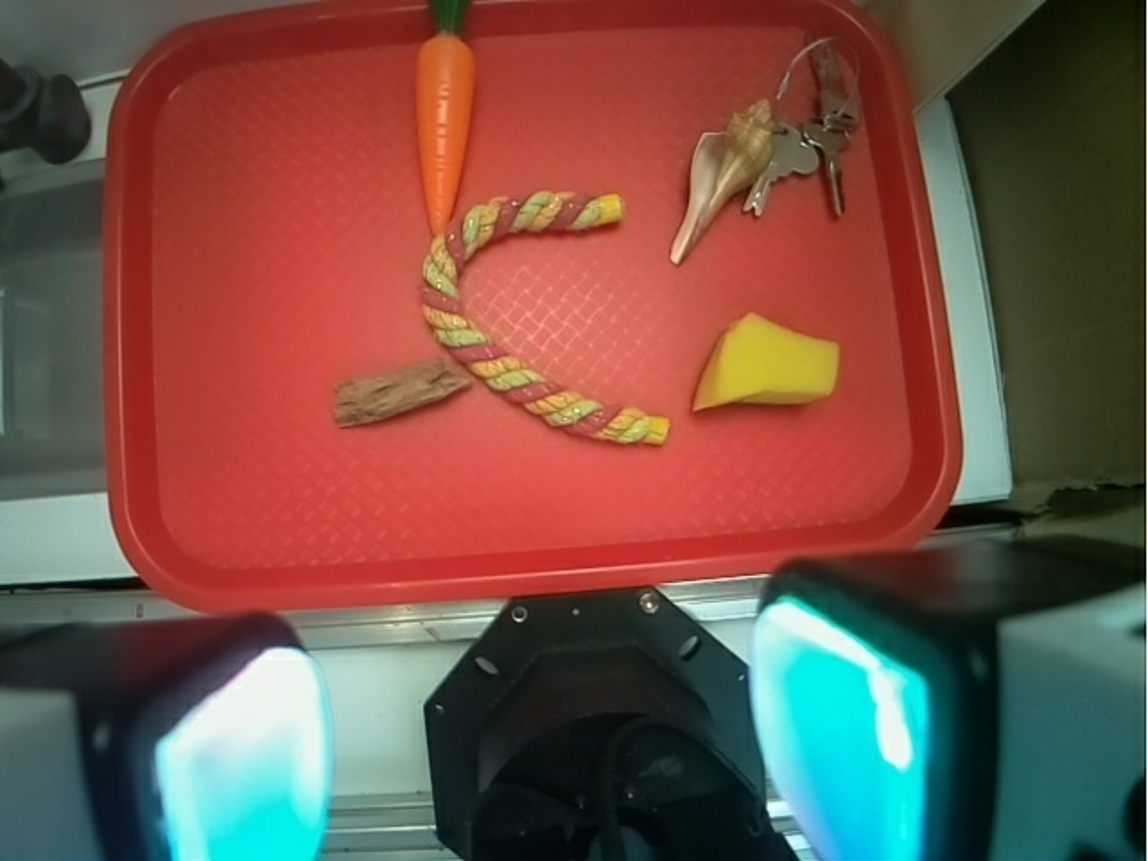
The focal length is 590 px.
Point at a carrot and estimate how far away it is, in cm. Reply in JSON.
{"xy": [443, 113], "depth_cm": 27.4}
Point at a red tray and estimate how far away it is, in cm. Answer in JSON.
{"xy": [182, 521], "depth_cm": 27.3}
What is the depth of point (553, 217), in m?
0.28
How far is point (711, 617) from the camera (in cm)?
28.1
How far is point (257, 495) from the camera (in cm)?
27.4
